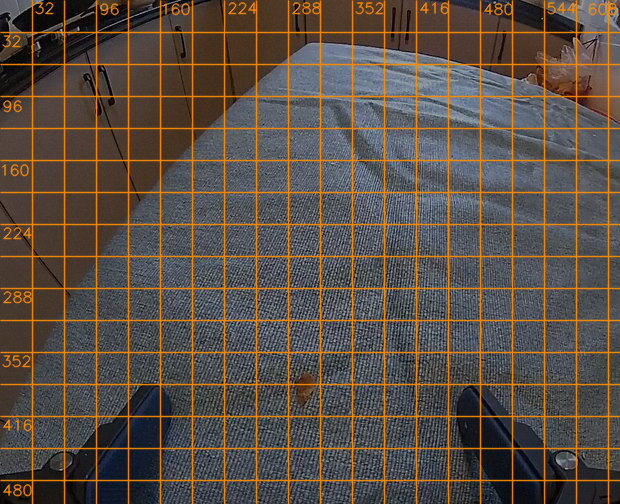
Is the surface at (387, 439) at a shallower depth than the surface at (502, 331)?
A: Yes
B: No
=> A
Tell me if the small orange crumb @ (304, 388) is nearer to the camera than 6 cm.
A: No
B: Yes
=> A
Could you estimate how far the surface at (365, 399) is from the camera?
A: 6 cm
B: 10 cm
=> B
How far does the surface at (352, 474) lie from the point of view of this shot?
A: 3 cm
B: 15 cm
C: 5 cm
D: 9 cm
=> D
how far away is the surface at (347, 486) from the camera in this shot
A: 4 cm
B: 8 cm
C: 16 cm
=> B
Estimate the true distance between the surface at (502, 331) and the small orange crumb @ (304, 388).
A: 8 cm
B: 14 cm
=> A
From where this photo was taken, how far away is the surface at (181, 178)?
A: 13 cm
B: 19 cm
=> B
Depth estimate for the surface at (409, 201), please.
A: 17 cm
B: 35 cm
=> A
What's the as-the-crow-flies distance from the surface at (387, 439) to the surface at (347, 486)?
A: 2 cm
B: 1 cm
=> A
